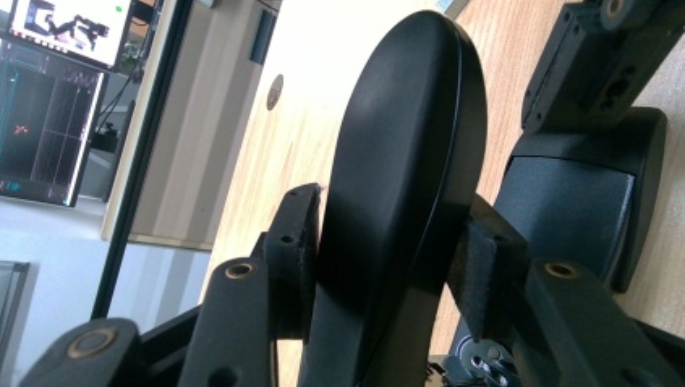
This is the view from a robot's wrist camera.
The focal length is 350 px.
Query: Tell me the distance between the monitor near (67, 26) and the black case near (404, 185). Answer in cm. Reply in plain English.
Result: The 3D distance between the monitor near (67, 26) and the black case near (404, 185) comes to 191.5 centimetres.
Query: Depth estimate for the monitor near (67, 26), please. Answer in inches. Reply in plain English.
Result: Along the camera's viewing axis, the monitor near (67, 26) is 56.5 inches out.
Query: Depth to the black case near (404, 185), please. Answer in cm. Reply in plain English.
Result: Along the camera's viewing axis, the black case near (404, 185) is 6.3 centimetres out.
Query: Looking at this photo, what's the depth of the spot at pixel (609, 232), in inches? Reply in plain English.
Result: Relative to the camera, the spot at pixel (609, 232) sits at a depth of 4.5 inches.
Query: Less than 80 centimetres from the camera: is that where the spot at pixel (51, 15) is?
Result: no
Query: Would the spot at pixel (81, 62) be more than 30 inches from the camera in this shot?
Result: yes
